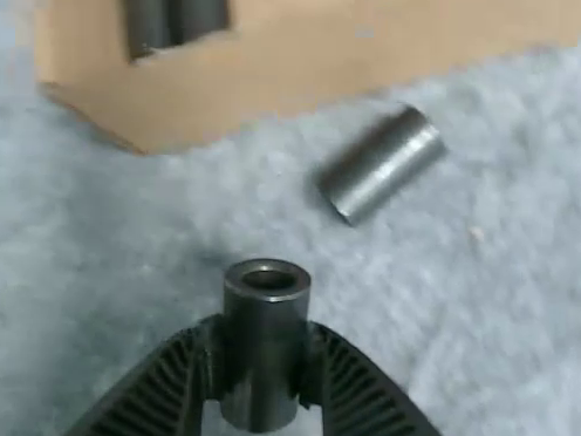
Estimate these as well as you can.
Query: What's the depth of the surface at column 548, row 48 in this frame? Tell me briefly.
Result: Looks like 156 mm.
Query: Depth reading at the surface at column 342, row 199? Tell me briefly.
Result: I'd say 154 mm.
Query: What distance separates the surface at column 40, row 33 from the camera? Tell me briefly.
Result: 140 mm from the camera.
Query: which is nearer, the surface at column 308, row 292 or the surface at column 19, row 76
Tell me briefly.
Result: Closer: the surface at column 308, row 292
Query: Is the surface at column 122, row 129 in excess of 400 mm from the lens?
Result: no
